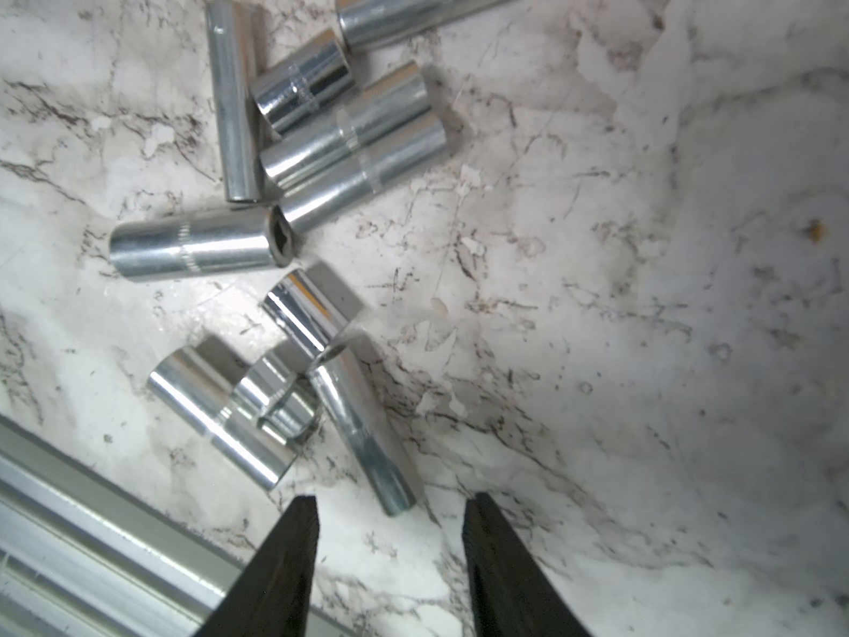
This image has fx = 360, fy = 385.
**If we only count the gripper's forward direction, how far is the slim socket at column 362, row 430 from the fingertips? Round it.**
2 cm

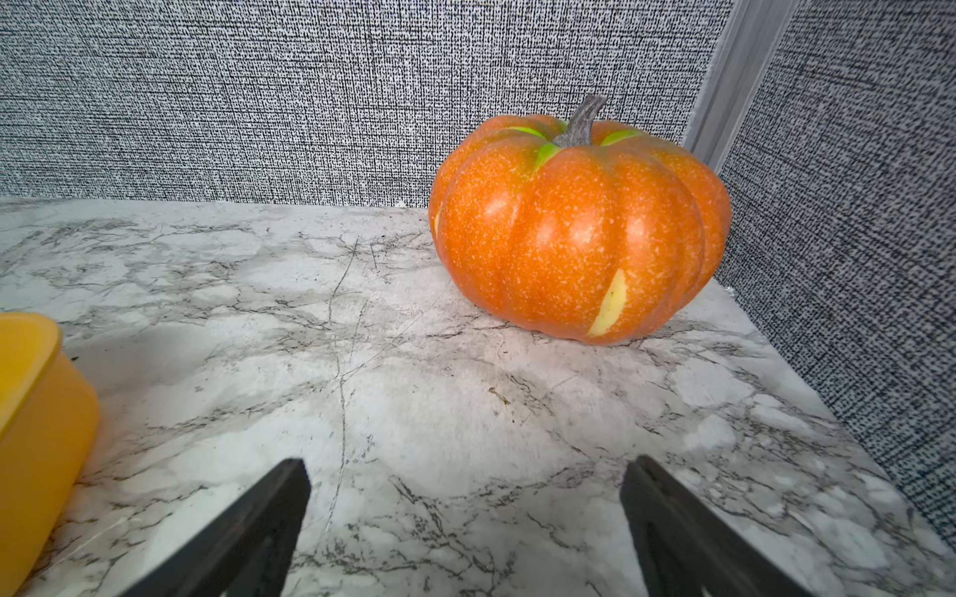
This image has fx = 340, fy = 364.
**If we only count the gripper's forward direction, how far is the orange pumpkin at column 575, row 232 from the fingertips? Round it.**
12 cm

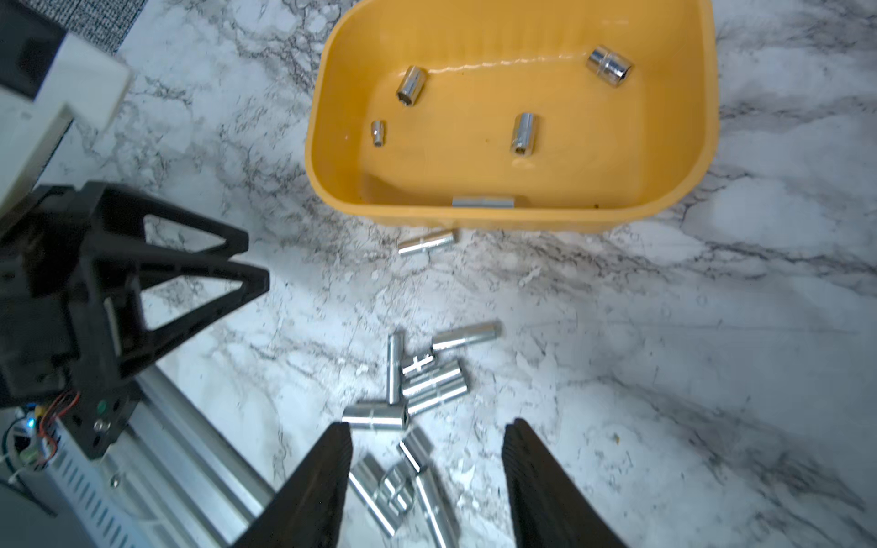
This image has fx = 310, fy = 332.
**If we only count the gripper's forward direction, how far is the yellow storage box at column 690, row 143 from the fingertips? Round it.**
11 cm

